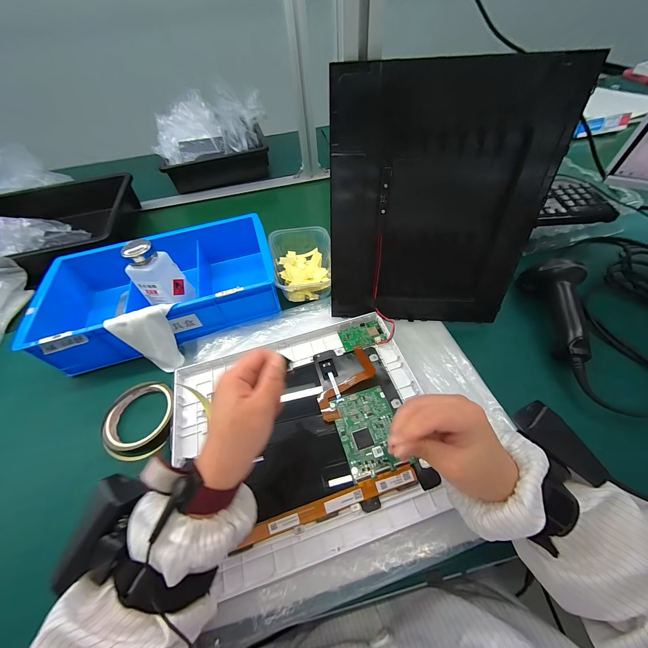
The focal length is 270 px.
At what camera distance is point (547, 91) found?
251 millimetres

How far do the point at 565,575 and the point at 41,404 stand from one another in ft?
2.190

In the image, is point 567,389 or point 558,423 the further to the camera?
point 567,389

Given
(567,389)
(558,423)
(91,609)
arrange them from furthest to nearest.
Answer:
(567,389), (558,423), (91,609)

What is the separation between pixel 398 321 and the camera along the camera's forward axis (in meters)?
0.425

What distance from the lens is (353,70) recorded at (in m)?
0.257

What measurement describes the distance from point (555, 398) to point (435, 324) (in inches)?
6.86

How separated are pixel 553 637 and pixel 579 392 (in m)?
0.246

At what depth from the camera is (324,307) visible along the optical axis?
0.445 metres

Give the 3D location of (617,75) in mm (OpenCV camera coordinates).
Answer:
(1195, -1011, 1113)

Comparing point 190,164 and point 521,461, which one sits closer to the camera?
point 521,461

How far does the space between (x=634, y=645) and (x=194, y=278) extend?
2.025 ft

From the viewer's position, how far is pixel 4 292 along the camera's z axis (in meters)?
0.519

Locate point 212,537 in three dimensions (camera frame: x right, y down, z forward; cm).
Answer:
(-7.9, 15.0, 19.2)

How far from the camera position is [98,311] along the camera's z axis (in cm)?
52.3

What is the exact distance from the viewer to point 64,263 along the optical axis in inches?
18.17

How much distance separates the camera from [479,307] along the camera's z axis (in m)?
0.399

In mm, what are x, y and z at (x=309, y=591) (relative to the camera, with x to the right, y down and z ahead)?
(-13, 245, 251)

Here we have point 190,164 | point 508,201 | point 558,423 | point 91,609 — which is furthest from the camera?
point 190,164

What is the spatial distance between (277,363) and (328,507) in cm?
16.3

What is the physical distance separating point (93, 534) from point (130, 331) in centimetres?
24.9

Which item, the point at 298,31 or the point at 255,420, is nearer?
the point at 255,420

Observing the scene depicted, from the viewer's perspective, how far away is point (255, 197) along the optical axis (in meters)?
0.882
